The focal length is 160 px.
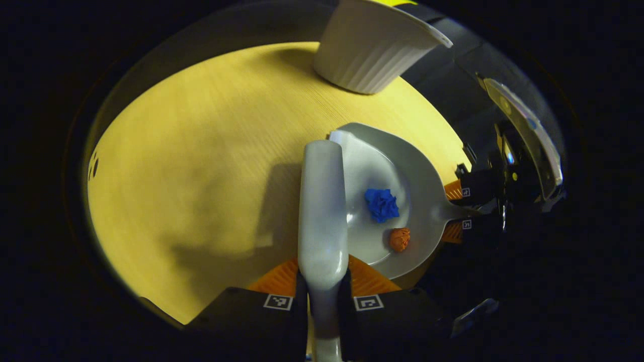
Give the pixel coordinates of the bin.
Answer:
(372, 48)

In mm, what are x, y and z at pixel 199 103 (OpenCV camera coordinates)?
(-202, -151, 176)

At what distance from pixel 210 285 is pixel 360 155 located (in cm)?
27.3

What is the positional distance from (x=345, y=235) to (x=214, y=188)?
6.15 inches

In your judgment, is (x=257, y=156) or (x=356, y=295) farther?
(x=257, y=156)

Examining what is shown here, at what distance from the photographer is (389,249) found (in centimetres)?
17.5

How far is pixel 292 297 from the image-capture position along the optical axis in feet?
0.22

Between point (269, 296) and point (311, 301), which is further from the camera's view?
point (311, 301)

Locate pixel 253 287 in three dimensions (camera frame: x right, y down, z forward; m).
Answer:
(-0.046, 0.079, 0.079)

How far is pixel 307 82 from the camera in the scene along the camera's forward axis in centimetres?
23.2

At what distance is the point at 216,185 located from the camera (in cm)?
16.1

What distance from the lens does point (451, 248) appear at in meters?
0.18

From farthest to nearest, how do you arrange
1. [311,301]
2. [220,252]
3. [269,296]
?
[220,252], [311,301], [269,296]

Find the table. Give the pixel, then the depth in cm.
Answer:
(191, 166), 15.6 cm

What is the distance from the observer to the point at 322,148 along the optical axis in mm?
140

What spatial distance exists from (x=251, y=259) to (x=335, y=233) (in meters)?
0.11

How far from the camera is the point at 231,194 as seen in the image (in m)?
0.16

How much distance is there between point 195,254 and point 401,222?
0.27 metres

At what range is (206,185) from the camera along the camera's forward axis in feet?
0.52

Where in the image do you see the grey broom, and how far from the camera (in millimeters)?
[322, 206], 118 millimeters

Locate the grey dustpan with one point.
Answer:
(427, 191)
